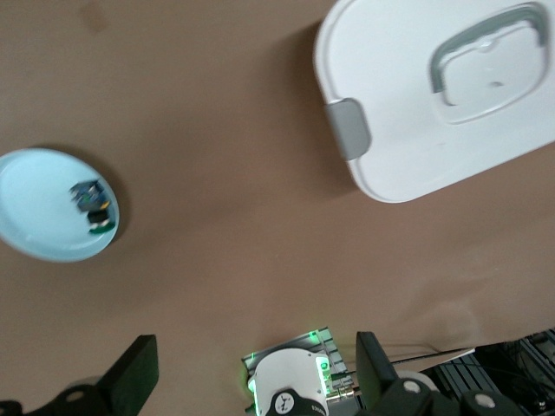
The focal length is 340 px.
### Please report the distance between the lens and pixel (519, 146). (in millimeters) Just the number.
383

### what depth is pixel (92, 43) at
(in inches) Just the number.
16.6

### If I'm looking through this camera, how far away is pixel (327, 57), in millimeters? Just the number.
322

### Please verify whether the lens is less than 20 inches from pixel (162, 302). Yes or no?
no

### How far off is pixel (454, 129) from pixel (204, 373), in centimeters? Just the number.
67.4

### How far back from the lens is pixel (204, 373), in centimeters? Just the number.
72.7

